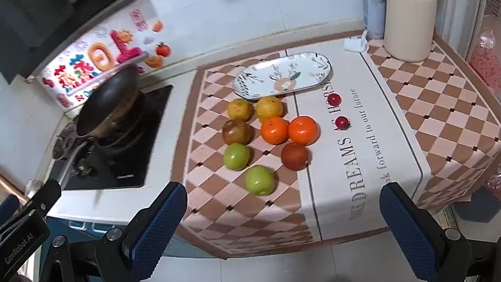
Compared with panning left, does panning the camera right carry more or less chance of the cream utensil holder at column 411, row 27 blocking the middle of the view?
More
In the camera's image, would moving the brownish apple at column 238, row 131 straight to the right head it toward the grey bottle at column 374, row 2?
Yes
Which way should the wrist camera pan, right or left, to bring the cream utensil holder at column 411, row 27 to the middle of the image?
Right
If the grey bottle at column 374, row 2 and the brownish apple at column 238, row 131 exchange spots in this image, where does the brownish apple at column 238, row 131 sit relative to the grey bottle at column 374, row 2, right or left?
Right
